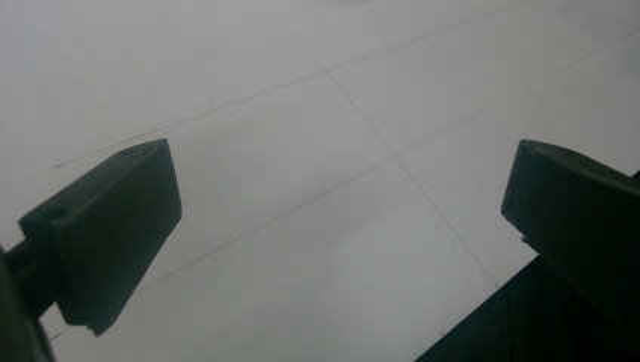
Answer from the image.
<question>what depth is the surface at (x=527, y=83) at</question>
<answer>Approx. 11.9 inches</answer>
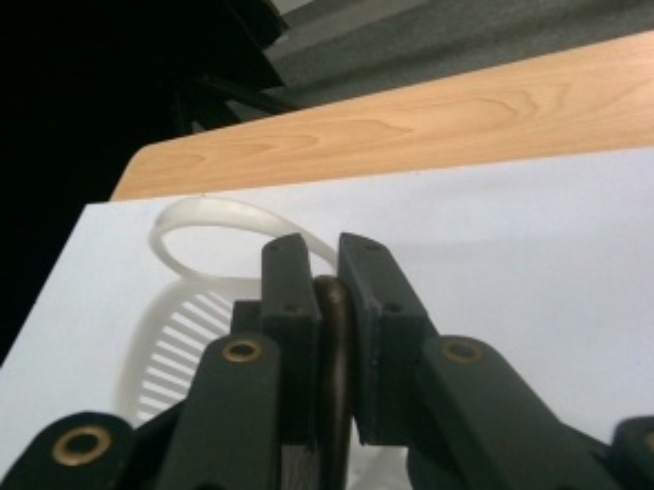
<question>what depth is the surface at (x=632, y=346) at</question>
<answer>Approx. 8.1 inches</answer>
